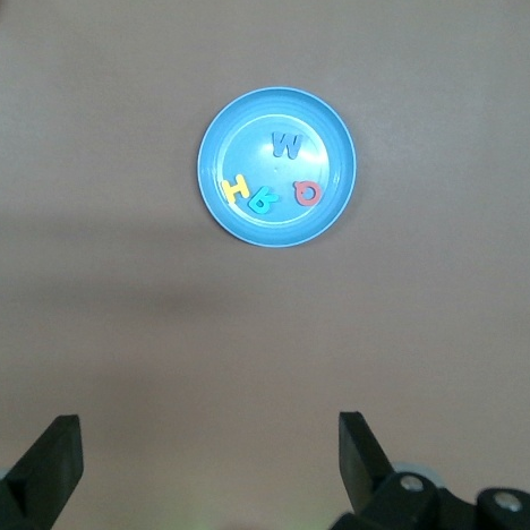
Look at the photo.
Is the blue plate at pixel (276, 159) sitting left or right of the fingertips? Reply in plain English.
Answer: Confirmed: right.
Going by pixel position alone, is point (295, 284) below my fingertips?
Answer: No.
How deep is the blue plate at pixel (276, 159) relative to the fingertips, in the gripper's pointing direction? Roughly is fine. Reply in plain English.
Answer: Looks like 42 centimeters.
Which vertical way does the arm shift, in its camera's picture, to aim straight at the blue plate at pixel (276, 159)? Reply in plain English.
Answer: Up, in its own frame.
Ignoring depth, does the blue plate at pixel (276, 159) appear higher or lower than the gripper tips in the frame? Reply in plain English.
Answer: In the frame, the blue plate at pixel (276, 159) appears higher than the gripper tips.
